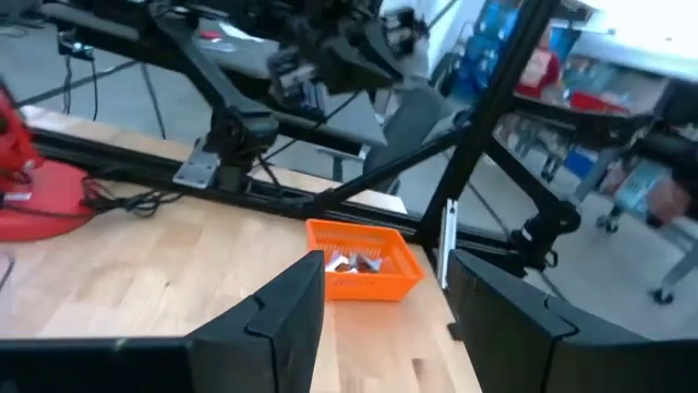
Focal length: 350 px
orange basket pixel: [360, 286]
estimated depth of the surface at [518, 30]: 495 millimetres
